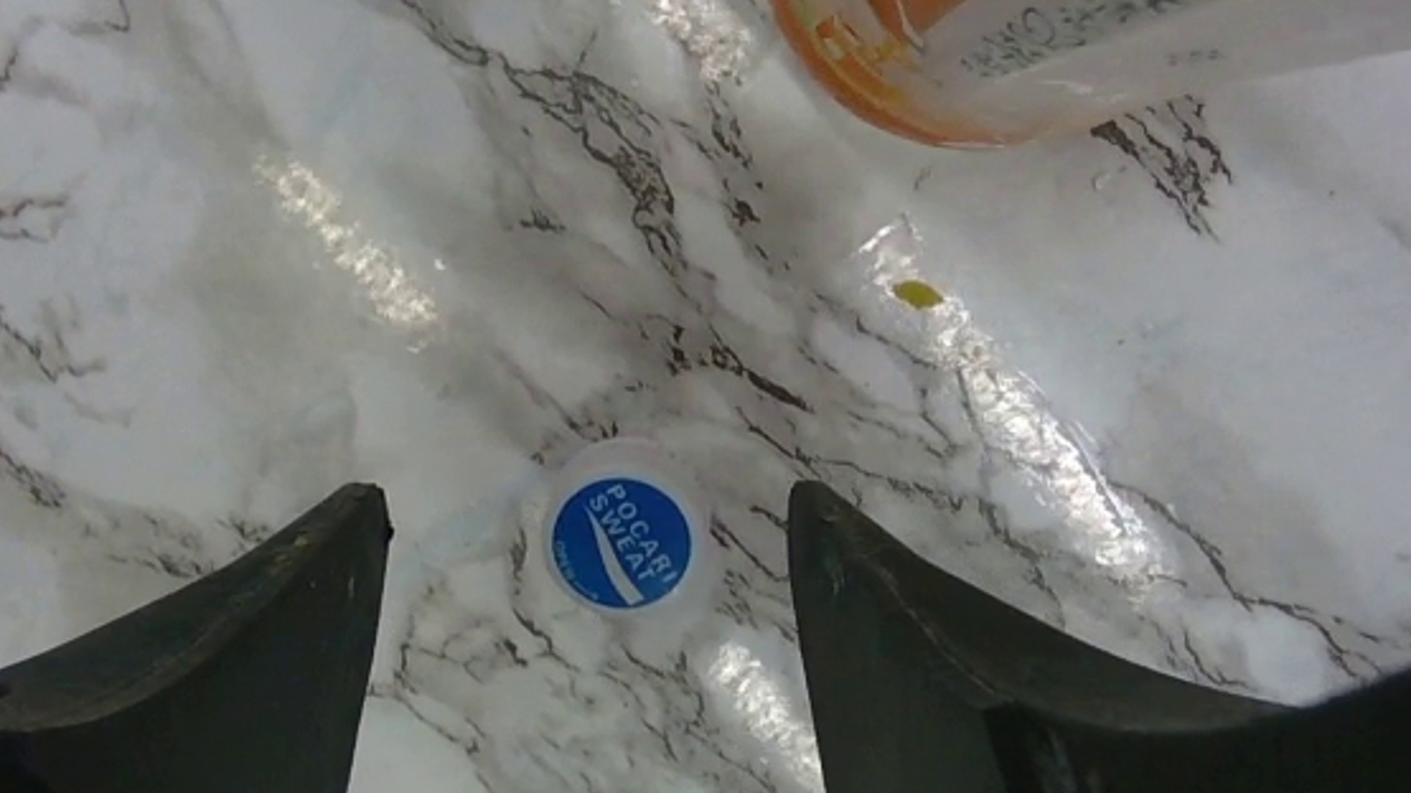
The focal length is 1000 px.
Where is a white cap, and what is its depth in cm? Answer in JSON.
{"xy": [626, 529], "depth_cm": 17.4}
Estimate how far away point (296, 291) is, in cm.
18.7
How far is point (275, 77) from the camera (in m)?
0.18
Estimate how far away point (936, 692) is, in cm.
7.8
